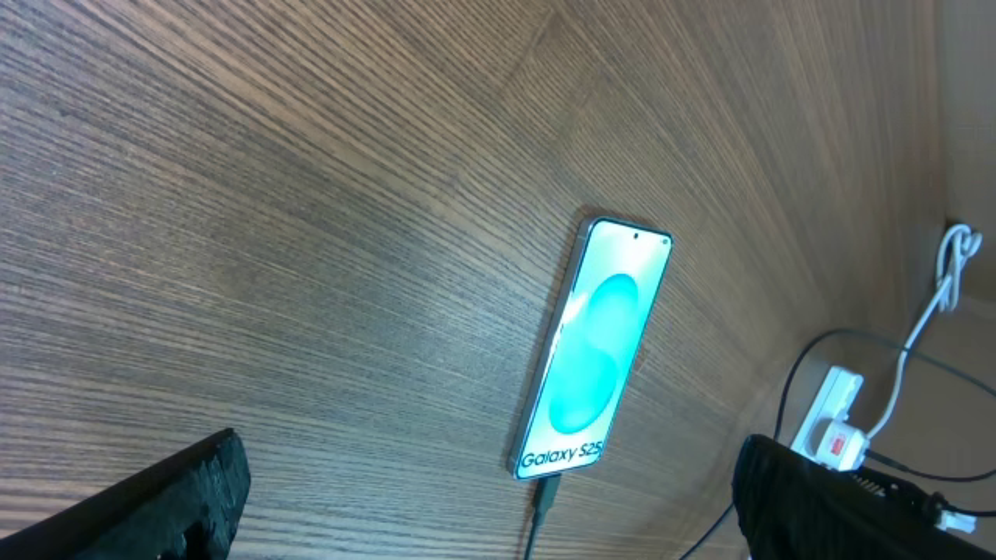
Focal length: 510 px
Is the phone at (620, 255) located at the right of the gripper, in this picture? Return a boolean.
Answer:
true
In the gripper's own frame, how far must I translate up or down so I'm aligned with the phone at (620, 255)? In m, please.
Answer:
down: 0.03
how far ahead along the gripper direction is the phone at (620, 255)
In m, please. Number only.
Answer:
0.17
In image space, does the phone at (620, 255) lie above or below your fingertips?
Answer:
above
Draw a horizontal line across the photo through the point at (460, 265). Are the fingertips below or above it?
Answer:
below
